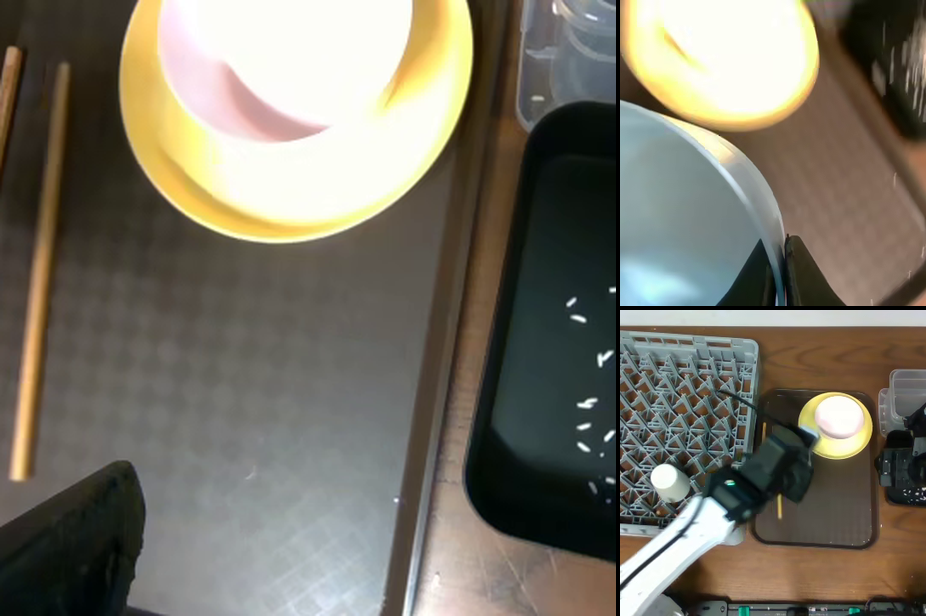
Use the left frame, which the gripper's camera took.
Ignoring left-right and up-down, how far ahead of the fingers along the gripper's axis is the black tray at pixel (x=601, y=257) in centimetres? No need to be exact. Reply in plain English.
Something like 18 centimeters.

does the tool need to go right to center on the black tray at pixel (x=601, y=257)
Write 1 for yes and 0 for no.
1

